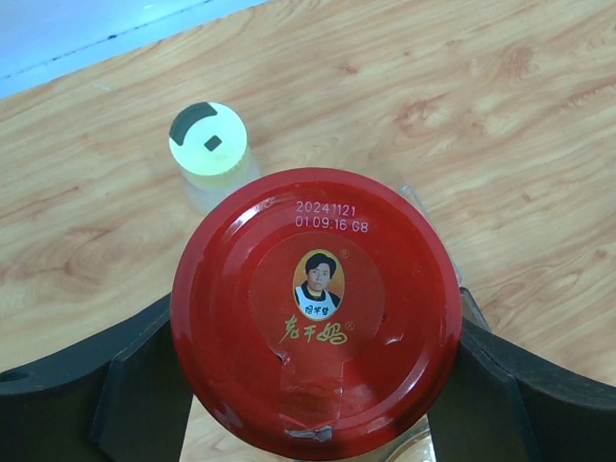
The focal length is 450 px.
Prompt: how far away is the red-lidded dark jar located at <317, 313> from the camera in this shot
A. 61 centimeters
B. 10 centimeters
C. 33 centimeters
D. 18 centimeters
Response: B

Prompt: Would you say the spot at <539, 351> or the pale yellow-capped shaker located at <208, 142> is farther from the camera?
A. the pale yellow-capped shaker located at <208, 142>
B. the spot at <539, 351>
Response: B

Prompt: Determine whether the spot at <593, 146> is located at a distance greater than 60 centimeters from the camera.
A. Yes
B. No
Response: B

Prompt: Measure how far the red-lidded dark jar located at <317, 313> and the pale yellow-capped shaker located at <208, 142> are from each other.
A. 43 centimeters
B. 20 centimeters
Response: B

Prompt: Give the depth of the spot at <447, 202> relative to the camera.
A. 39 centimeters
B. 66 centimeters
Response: A

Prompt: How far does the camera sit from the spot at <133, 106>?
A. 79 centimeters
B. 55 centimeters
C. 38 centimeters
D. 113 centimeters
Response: C

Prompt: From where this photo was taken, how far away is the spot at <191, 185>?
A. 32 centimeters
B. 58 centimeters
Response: A

